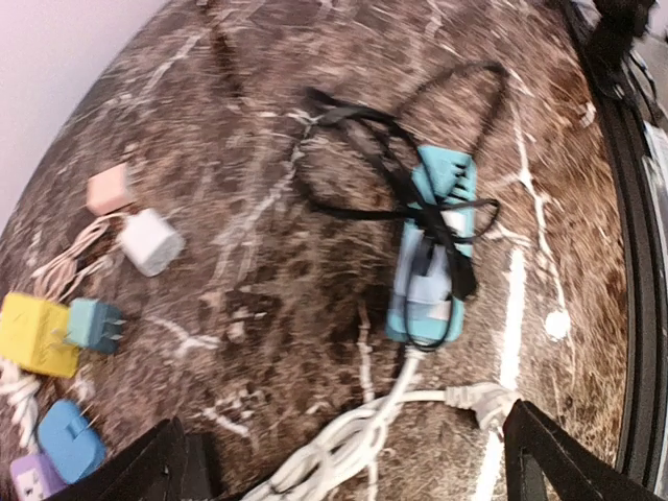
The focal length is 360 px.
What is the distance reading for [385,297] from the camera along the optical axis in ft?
0.876

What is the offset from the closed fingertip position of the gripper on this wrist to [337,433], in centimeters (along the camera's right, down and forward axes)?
(0.6, 6.6, 12.5)

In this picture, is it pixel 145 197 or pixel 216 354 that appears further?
pixel 145 197

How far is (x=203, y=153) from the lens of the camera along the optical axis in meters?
0.341

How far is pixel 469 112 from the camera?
0.336 meters

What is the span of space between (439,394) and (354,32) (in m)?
0.427

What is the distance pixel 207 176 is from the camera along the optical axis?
1.077 ft

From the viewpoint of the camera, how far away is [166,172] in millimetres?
337

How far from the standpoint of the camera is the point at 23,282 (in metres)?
0.302

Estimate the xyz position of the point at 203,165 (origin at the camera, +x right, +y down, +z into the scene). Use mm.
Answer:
(-121, -86, 335)

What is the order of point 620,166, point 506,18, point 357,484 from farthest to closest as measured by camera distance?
point 506,18
point 620,166
point 357,484

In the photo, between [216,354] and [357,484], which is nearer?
[357,484]

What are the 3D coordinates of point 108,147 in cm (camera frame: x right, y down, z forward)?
(-26.2, -12.6, 36.5)

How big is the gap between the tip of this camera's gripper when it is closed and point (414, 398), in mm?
156

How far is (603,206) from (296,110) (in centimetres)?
33.2

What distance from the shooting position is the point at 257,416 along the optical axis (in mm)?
239

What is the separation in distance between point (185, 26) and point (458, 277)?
0.551 m

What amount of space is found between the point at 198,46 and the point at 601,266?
21.84 inches

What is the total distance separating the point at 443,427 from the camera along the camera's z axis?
224 mm

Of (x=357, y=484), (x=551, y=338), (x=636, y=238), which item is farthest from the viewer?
(x=636, y=238)

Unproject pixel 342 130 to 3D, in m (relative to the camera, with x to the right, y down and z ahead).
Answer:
(0.017, -0.118, 0.336)

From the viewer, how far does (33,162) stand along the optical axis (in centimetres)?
38.9

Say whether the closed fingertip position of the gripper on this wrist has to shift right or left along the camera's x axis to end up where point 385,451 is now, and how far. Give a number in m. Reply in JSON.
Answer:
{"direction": "right", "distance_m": 0.040}

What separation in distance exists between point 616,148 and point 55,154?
70.3 cm

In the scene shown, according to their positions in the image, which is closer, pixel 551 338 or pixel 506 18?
pixel 551 338

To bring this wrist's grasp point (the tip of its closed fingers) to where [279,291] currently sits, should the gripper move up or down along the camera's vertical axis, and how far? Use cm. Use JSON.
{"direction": "up", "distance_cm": 2.3}

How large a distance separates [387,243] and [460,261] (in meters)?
0.099
